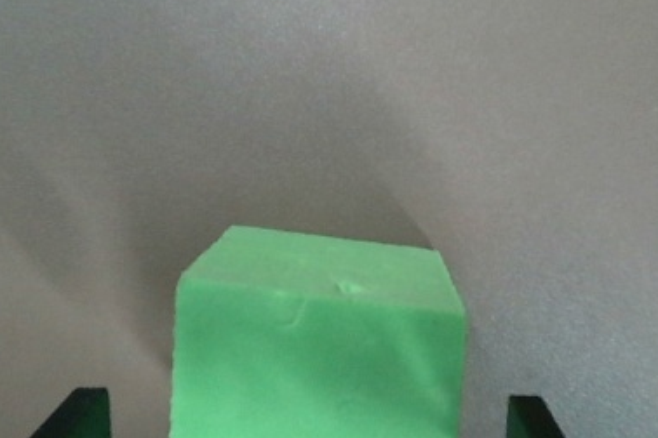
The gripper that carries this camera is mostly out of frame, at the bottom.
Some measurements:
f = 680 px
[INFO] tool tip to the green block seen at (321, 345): 4 cm
